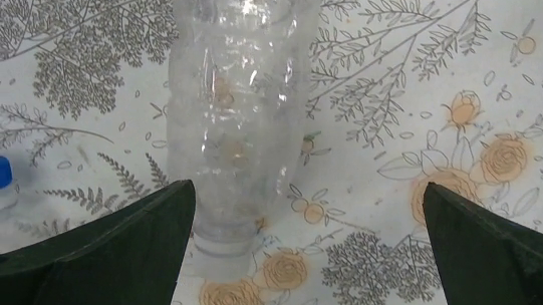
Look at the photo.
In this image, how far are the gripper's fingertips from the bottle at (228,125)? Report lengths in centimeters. The gap is 5.5 centimeters.
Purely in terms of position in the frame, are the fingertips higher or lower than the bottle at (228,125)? The fingertips are lower in the frame.
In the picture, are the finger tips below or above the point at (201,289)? In the picture, the finger tips are above the point at (201,289).
